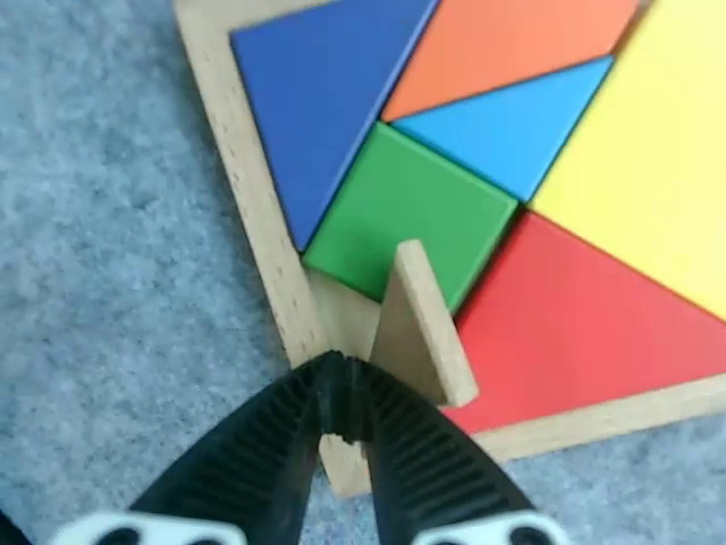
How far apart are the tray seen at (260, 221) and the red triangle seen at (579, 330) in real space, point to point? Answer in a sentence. Taking depth into account, the tray seen at (260, 221) and the red triangle seen at (579, 330) are 3.0 in apart.
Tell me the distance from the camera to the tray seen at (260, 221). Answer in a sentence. The distance between the lens and the tray seen at (260, 221) is 4.4 in.
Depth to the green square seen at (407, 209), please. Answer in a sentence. From the viewpoint of this photo, the green square seen at (407, 209) is 4.3 in away.
